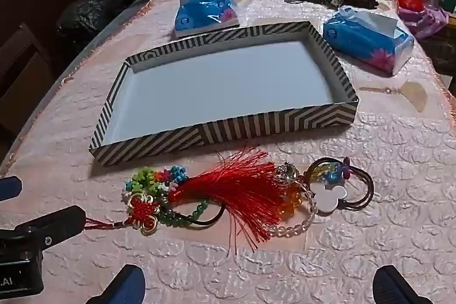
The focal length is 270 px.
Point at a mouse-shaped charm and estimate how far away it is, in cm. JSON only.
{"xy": [326, 198], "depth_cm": 25.7}
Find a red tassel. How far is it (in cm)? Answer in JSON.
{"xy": [243, 182], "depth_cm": 26.8}
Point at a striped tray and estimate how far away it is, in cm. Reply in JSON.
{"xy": [107, 149], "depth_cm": 29.3}
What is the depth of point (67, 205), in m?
0.298
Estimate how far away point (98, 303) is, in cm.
7.5
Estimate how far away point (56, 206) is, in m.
0.300
